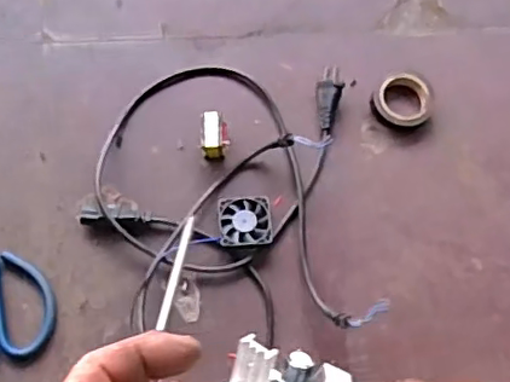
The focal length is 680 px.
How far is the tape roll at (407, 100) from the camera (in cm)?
70.7
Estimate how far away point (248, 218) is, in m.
0.661
